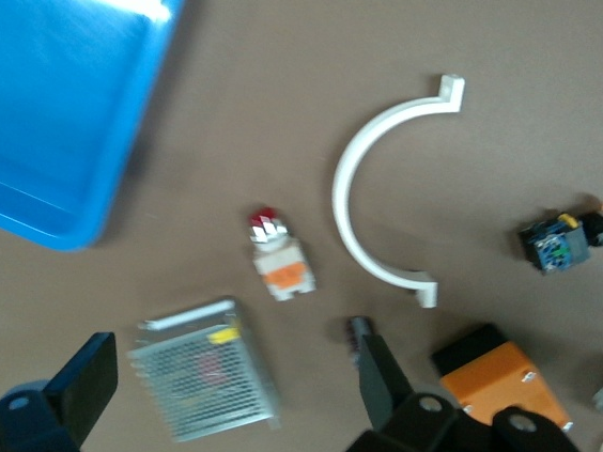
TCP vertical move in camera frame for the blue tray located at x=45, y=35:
Up.
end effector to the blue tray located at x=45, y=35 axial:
185 millimetres.
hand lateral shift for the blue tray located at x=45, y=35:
168 millimetres left.
